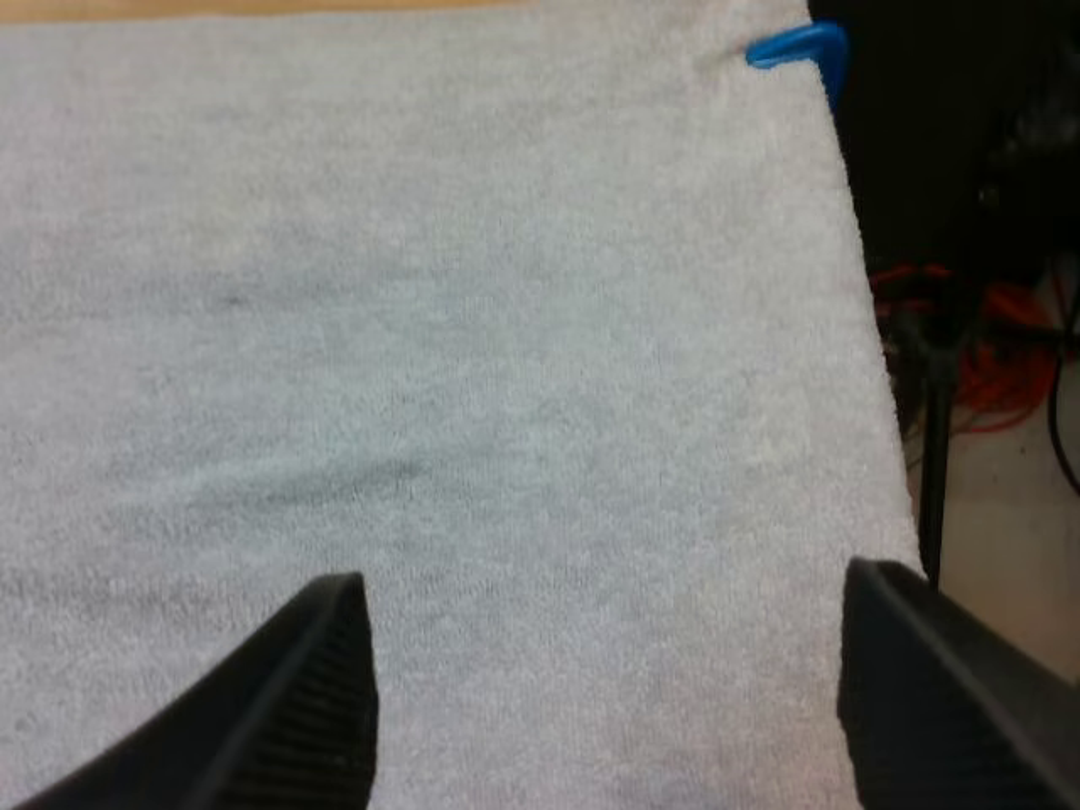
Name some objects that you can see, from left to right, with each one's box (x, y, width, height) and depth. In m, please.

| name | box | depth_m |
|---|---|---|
| gray cloth | [0, 0, 915, 810] | 0.468 |
| blue plastic clamp | [746, 22, 104, 89] | 0.557 |
| red cable | [869, 265, 186, 169] | 1.210 |

